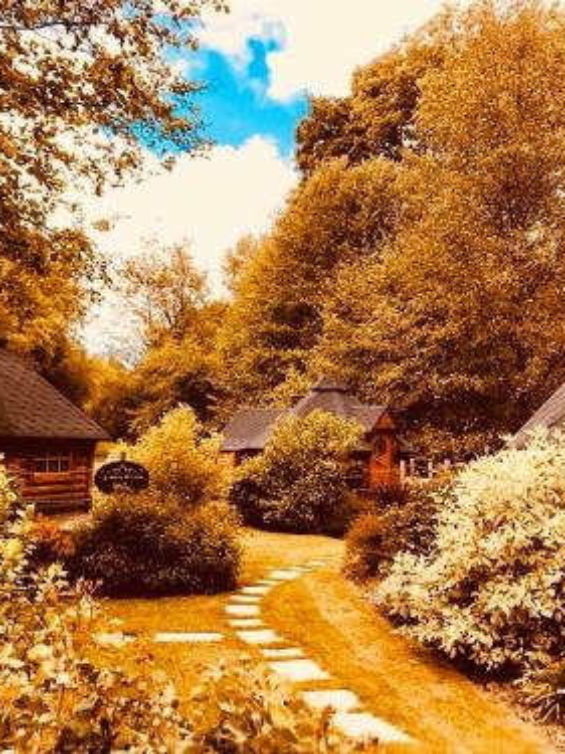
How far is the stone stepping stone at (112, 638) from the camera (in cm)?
306.1
